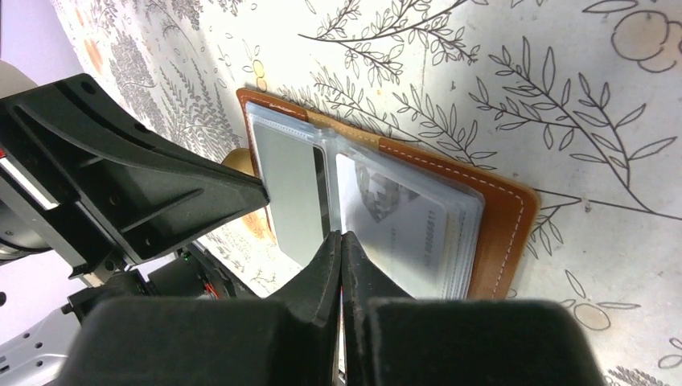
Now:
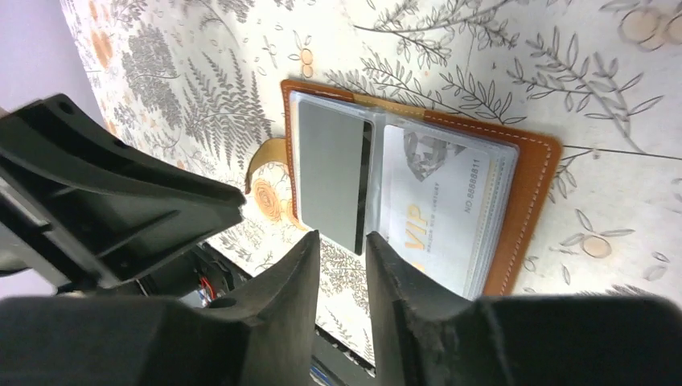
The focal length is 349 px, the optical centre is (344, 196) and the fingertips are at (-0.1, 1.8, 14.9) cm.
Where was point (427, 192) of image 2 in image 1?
[384, 236]
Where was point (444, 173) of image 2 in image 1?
[399, 219]
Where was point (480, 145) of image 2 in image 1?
[435, 194]
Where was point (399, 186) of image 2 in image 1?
[356, 223]
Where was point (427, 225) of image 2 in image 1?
[387, 271]
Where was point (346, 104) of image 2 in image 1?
[297, 124]
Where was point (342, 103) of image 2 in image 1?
[293, 123]
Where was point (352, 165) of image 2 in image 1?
[311, 190]
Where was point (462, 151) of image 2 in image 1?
[415, 198]
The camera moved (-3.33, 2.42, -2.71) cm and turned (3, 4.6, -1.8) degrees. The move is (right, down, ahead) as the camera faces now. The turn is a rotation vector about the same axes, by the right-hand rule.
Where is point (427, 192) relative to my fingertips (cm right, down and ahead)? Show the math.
Match in image 1: (384, 236)
Lens distortion: small
Corrected for the turn = (384, 236) rotated by (-3, -4.6, 1.8) degrees = (354, 255)
Disparity in x = 354 - 427 = -73 px
Pixels from centre = 354 - 344 = 10 px
Depth = (focal length * move right - pixels from centre * move ahead) / disparity = (349 * (-3.33) - 10 * (-2.71)) / (-73) = (-1162.17 - (-27.1)) / (-73) = -1135.07 / (-73) = 15.5 cm
Right of the camera = (x - centre x) * depth / focal length = (427 - 344) * 15.5 / 349 = 3.7 cm
Down from the camera = (y - centre y) * depth / focal length = (192 - 196) * 15.5 / 349 = -0.2 cm
From the fingertips = (right, down, depth) - fingertips = (3.7, -0.2, 15.5) - (-0.1, 1.8, 14.9) = (3.8, -2.0, 0.6) cm
Between the fingers? no
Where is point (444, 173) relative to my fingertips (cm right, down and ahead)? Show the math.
Match in image 1: (399, 219)
Lens distortion: small
Corrected for the turn = (399, 219) rotated by (-3, -4.6, 1.8) degrees = (370, 238)
Disparity in x = 370 - 444 = -74 px
Pixels from centre = 370 - 344 = 26 px
Depth = (focal length * move right - pixels from centre * move ahead) / disparity = (349 * (-3.33) - 26 * (-2.71)) / (-74) = (-1162.17 - (-70.46)) / (-74) = -1091.71 / (-74) = 14.8 cm
Right of the camera = (x - centre x) * depth / focal length = (444 - 344) * 14.8 / 349 = 4.2 cm
Down from the camera = (y - centre y) * depth / focal length = (173 - 196) * 14.8 / 349 = -1.0 cm
From the fingertips = (right, down, depth) - fingertips = (4.2, -1.0, 14.8) - (-0.1, 1.8, 14.9) = (4.3, -2.8, -0.1) cm
Between the fingers? no
